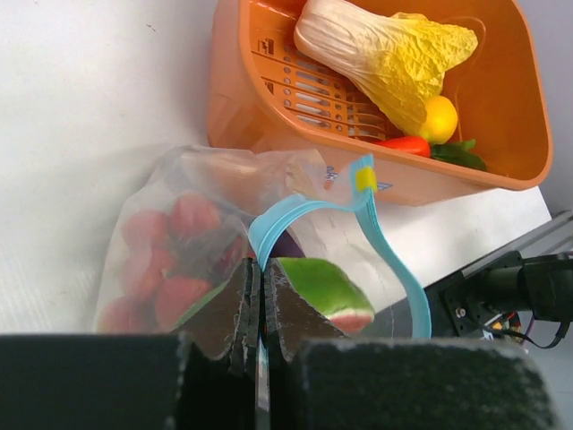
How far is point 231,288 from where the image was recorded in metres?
0.108

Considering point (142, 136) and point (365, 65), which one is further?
point (365, 65)

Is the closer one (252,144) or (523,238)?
(252,144)

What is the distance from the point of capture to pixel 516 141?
490 millimetres

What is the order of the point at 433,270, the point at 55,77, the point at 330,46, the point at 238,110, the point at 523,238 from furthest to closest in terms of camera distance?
the point at 523,238 → the point at 433,270 → the point at 330,46 → the point at 55,77 → the point at 238,110

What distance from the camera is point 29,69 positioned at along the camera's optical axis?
37.2 cm

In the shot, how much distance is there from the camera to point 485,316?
1.905 feet

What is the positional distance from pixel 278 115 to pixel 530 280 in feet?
1.393

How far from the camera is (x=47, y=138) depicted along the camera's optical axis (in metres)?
0.364

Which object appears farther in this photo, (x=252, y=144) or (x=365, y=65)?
(x=365, y=65)

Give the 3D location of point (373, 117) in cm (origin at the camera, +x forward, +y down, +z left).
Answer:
(54.3, -13.4, -11.9)

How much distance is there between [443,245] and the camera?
1.921ft

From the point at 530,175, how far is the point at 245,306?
45.9 cm

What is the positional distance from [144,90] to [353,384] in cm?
44.8

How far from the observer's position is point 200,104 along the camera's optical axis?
1.467ft

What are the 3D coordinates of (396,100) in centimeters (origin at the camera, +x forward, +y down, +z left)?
(48.7, -14.1, -13.4)

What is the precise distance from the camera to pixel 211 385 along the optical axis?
0.046 meters

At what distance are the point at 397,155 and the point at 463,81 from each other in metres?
0.315

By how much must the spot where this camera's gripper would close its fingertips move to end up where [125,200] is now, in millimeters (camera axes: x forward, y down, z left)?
(236, -36, 154)

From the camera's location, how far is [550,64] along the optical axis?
71.3 cm

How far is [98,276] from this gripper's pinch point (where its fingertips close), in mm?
271

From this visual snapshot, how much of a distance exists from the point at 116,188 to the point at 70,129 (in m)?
0.075

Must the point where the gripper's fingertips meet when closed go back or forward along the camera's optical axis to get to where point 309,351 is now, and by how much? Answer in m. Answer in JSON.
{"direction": "back", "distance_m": 0.115}

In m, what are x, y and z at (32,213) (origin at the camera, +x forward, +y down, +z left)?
(0.343, -0.001, 0.236)

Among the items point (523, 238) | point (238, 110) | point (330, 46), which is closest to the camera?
point (238, 110)

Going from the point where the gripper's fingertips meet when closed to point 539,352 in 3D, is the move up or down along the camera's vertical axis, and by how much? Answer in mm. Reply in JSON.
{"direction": "down", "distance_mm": 200}

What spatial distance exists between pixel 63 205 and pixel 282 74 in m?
0.300
